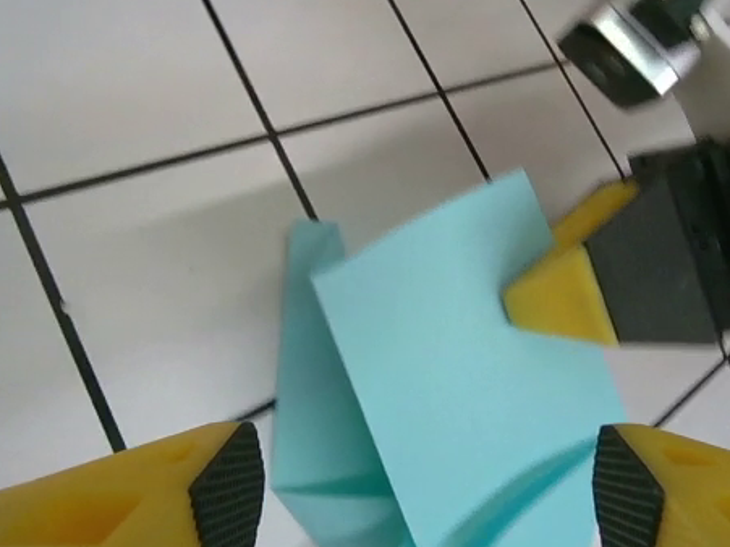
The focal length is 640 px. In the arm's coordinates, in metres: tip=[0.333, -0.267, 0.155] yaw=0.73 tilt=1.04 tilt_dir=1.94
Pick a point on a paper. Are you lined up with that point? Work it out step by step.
Paper: at (439, 379)
Going straight down, the gripper lands at: (193, 504)
Error right in the image ≈ 0.061 m
Error up in the image ≈ 0.038 m
Image right, in the arm's axes = (cos(yaw), sin(yaw)) = (cos(0.73), sin(0.73)) = (0.745, 0.667)
Image up, in the arm's axes = (-sin(yaw), cos(yaw)) = (-0.667, 0.745)
Move = error right * image right + error up * image up = 0.061 * (0.745, 0.667) + 0.038 * (-0.667, 0.745) = (0.020, 0.069) m
Goal = tip + move = (0.333, -0.267) + (0.020, 0.069) = (0.353, -0.198) m
Length of the move = sqrt(0.020^2 + 0.069^2) = 0.072 m
Lined up (within 0.02 m)? 0.072 >= 0.02, so no
